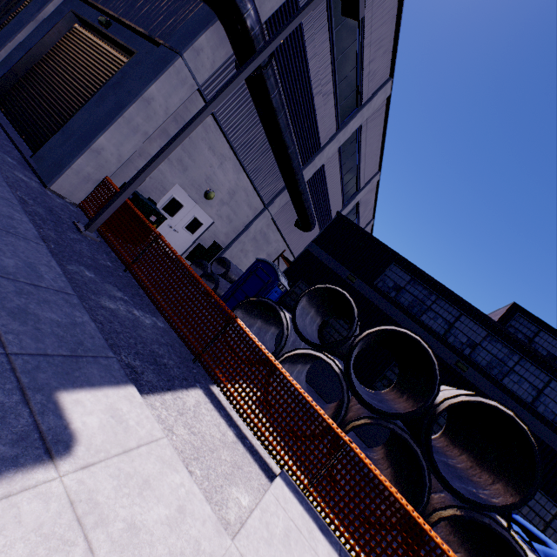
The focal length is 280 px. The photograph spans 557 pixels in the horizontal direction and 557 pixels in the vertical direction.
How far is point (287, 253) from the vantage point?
68.5 ft

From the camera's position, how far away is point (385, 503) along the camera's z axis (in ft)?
13.9

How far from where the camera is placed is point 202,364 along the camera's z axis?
5.59 meters

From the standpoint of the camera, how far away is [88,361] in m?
3.21

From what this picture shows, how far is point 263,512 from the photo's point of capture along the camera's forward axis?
11.2ft

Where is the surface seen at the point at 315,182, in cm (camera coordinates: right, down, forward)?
(227, -590, 1708)

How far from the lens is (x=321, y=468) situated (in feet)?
15.0

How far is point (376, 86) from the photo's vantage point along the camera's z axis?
49.6 feet

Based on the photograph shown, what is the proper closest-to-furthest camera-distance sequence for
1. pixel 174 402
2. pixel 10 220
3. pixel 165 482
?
1. pixel 165 482
2. pixel 174 402
3. pixel 10 220

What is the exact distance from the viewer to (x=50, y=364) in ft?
9.12

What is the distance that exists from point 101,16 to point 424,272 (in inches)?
629

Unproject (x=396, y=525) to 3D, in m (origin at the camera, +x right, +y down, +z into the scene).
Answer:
(1.75, 3.65, 4.12)

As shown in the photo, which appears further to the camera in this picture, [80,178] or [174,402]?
[80,178]

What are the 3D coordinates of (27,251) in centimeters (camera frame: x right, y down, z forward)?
(-368, -40, 408)

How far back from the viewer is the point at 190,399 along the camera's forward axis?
14.8 ft

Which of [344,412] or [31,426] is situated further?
[344,412]

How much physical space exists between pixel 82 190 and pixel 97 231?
1555 mm

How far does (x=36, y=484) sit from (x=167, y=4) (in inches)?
485

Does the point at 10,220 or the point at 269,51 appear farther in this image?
the point at 269,51

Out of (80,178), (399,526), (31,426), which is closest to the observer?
(31,426)

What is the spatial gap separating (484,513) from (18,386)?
759 centimetres

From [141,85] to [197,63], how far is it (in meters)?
1.70

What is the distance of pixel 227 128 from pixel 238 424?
32.1 ft
